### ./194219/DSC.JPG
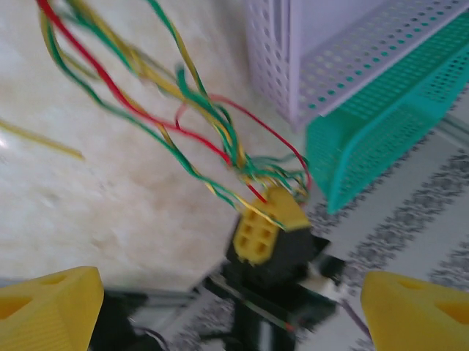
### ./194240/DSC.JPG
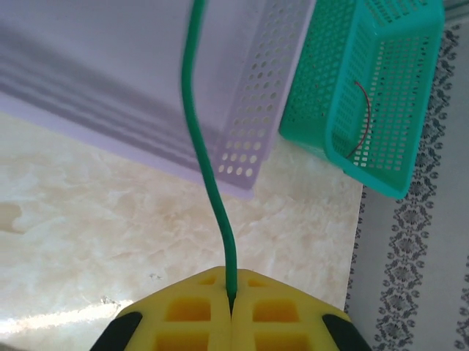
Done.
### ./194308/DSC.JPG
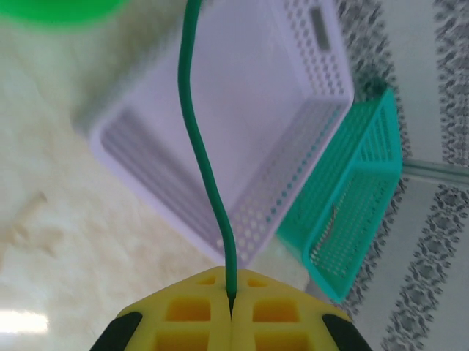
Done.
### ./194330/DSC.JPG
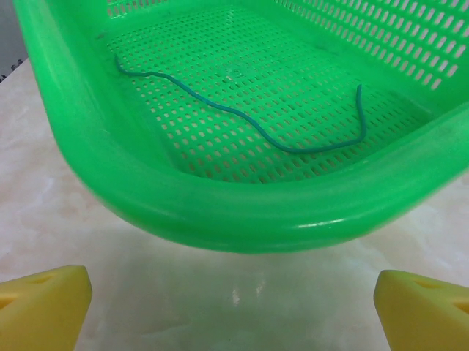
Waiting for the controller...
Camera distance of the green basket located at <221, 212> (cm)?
6.3 cm
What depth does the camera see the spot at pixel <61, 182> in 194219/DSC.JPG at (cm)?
26.1 cm
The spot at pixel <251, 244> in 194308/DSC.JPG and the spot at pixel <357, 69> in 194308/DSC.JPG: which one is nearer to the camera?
the spot at pixel <251, 244> in 194308/DSC.JPG
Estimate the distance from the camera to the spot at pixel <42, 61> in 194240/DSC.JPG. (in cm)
23.4 cm
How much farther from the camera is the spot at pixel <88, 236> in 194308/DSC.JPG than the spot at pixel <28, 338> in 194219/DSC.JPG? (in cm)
22.8 cm
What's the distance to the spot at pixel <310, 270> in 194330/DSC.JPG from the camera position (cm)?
15.1 cm
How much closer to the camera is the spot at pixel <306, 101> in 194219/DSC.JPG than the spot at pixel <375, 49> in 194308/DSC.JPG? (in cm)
16.6 cm
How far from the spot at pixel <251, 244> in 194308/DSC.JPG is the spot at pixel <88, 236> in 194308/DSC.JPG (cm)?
19.4 cm
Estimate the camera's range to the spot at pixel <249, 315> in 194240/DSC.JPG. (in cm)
6.4 cm
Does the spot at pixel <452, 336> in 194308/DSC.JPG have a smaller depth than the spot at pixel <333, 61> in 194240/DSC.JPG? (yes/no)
no
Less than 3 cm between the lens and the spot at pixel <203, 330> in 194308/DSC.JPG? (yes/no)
no
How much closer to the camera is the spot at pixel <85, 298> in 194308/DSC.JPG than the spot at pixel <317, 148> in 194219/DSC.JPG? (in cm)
17.0 cm
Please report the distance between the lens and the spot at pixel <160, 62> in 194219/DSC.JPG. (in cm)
24.3 cm
